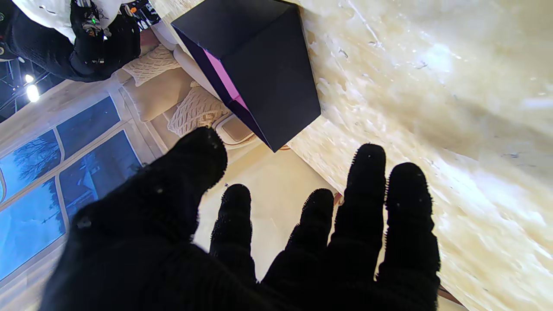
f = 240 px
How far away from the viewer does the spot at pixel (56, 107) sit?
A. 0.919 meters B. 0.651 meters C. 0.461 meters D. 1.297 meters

A

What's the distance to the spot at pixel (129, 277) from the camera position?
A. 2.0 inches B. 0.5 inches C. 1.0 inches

A

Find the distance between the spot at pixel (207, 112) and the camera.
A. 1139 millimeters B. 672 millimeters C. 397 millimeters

B

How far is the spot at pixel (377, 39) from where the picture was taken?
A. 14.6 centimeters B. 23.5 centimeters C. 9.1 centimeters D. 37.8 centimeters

A

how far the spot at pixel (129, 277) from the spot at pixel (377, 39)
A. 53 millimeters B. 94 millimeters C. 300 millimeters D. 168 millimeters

D

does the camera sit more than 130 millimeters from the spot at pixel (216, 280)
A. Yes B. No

B

